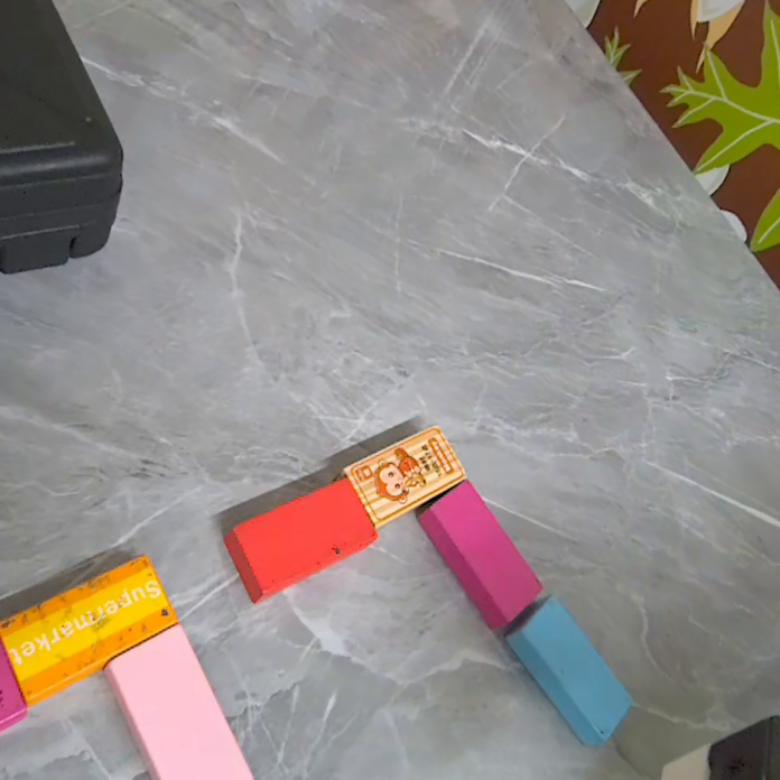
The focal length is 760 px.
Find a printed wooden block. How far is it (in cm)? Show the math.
Pixel: (105, 615)
Endpoints: (68, 591), (104, 665)
Size in pixels = √((104 - 68)² + (665 - 591)²) = 82 px
Real size ≈ 2.8 cm
Depth = focal length × real size / size in pixels = 760 × 2.8 / 82 = 26.0 cm
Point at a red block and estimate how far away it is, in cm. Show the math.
Pixel: (285, 546)
Endpoints: (238, 568), (362, 506)
Size in pixels = √((362 - 238)² + (568 - 506)²) = 139 px
Real size ≈ 6.2 cm
Depth = focal length × real size / size in pixels = 760 × 6.2 / 139 = 33.9 cm
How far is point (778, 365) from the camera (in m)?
0.531
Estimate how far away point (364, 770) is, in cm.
30.2
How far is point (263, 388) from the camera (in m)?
0.358
